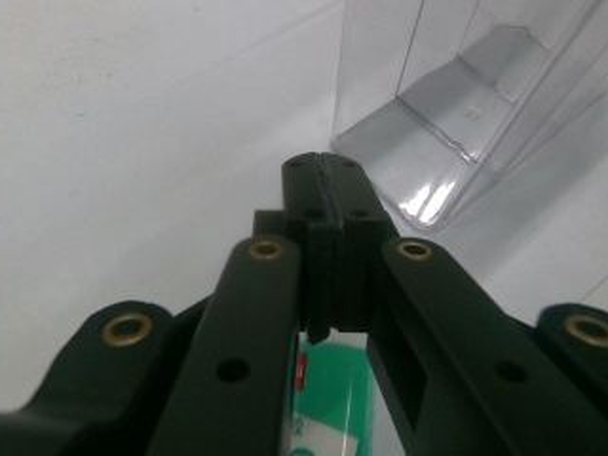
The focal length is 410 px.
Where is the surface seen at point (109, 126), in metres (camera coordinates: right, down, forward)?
(-0.087, -0.045, 0.181)

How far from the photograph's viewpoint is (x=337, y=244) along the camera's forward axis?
9.0cm

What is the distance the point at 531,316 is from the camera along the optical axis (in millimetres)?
145

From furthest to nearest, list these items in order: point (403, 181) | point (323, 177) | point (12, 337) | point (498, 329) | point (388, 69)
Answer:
1. point (388, 69)
2. point (403, 181)
3. point (12, 337)
4. point (323, 177)
5. point (498, 329)

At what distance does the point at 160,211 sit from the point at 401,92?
12.1 centimetres

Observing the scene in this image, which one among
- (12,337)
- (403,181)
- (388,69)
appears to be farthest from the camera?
(388,69)

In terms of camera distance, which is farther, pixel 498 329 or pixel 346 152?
pixel 346 152

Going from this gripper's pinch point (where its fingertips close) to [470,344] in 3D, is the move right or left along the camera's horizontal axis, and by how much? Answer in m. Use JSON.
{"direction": "right", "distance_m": 0.023}

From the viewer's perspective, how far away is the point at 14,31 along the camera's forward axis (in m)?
0.21

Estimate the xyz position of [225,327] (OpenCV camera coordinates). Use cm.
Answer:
(-1.2, 1.5, 6.1)

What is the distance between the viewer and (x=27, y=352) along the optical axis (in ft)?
0.44

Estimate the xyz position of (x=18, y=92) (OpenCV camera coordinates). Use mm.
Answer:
(-136, -65, 190)

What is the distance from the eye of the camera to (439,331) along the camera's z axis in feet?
0.20

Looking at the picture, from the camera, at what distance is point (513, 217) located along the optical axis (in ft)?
0.54

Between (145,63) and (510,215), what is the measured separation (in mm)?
180

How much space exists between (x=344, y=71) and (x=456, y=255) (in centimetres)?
10.3

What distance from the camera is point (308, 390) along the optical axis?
0.11 m

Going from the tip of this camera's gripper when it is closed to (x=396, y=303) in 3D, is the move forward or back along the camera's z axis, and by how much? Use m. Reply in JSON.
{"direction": "back", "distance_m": 0.033}

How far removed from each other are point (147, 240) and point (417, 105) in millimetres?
131

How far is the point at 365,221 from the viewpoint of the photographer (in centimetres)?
8.9

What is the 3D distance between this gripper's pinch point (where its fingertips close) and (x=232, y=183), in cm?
6.9

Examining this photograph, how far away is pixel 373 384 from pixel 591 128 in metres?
0.15

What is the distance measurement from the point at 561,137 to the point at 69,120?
218mm

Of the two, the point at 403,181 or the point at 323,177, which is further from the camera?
the point at 403,181

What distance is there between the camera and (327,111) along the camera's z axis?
0.615ft

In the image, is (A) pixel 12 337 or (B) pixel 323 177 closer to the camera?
(B) pixel 323 177

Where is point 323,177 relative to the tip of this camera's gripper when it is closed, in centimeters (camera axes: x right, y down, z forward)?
(0.5, -0.9, 0.3)
